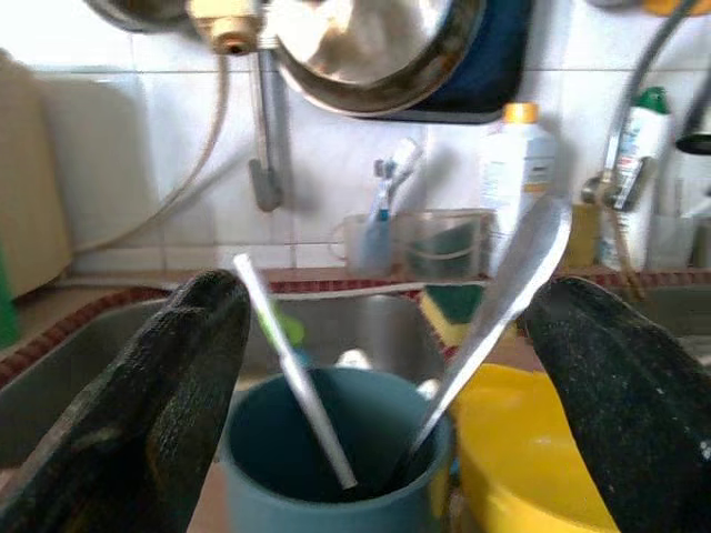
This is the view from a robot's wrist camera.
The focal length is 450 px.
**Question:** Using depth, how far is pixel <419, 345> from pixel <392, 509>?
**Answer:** About 37.3 centimeters apart.

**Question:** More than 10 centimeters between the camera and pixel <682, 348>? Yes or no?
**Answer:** No.

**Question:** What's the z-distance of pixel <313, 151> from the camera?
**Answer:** I'd say 61.1 centimeters.

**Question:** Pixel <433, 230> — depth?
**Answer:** 53.7 centimeters from the camera.

